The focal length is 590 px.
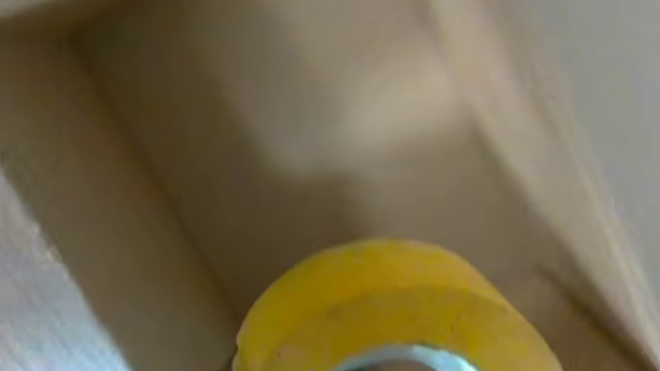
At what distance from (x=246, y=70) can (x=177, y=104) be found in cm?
3.3

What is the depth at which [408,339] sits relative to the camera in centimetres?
8.6

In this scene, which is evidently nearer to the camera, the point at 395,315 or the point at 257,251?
the point at 395,315

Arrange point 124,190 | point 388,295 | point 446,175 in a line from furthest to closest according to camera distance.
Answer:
point 446,175
point 124,190
point 388,295

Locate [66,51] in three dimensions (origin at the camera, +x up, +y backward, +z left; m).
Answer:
(0.056, -0.239, 0.110)

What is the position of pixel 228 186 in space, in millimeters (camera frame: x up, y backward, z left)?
(0, -258, 45)

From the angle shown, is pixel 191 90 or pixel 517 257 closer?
pixel 191 90

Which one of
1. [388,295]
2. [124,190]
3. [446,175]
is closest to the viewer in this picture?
[388,295]

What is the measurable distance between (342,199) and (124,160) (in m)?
0.096

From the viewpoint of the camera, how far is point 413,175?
261mm

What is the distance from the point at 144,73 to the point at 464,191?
0.484 feet

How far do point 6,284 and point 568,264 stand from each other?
0.859 ft

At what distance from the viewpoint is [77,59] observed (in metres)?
0.240

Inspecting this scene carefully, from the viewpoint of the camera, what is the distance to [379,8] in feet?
0.792

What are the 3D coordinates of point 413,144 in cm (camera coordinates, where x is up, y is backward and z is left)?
(1.8, -25.7, -3.5)

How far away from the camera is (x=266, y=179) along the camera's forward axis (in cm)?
25.8

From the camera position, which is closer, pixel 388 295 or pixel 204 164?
pixel 388 295

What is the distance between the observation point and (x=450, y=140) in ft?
0.846

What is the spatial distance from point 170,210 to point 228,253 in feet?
0.107

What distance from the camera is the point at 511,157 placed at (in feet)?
0.858

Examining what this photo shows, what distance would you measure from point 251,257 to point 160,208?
0.152 feet

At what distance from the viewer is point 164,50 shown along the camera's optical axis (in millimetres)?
242

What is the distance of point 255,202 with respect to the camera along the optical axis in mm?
261
